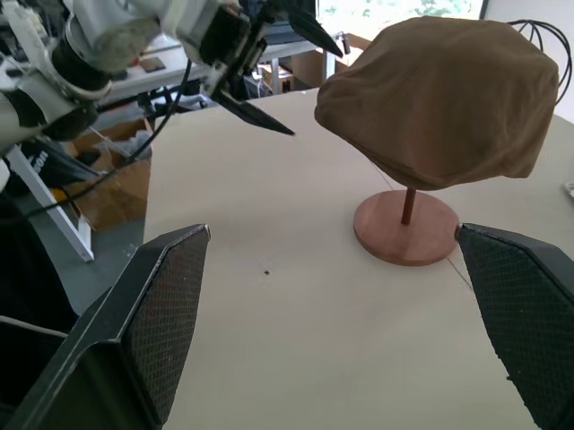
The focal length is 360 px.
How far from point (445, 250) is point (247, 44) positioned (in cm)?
34.4

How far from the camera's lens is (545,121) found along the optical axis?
32.9cm

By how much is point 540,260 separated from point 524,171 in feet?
1.098

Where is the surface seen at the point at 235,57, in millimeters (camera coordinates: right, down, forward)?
(-45, -153, 342)

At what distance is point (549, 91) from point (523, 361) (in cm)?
33.4

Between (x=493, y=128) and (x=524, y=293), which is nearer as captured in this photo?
(x=524, y=293)

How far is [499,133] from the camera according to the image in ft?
0.998

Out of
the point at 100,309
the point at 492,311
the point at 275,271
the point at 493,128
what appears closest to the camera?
the point at 100,309

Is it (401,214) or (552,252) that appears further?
(401,214)

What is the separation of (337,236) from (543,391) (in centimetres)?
44.1

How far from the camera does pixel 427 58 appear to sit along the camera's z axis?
0.314m

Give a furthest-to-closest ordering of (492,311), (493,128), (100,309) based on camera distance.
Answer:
(493,128), (492,311), (100,309)

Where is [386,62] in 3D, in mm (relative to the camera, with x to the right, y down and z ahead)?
(100, -147, 337)

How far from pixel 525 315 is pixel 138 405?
7.9 centimetres

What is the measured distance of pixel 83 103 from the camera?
0.404m

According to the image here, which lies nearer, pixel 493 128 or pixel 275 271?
pixel 493 128

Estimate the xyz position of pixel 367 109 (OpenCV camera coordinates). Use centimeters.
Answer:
(8.2, -10.2, 34.2)

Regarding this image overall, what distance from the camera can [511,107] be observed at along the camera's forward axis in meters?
0.305

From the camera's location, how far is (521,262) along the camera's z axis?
0.248 feet

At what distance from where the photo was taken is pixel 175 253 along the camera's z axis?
0.077 meters

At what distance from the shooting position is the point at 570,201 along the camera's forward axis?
0.520m

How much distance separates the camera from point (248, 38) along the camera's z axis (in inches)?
13.33

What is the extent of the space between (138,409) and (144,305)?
0.019 m
